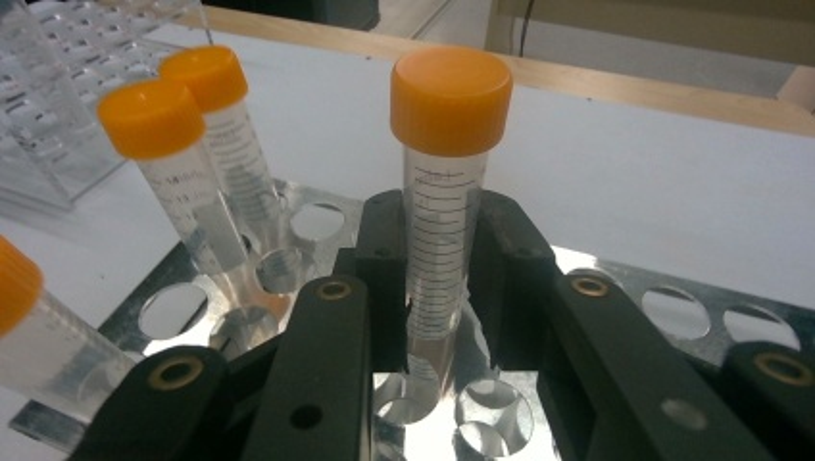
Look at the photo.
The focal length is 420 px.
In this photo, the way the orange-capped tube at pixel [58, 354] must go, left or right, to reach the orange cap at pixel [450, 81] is right.
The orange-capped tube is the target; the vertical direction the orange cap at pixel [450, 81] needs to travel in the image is down.
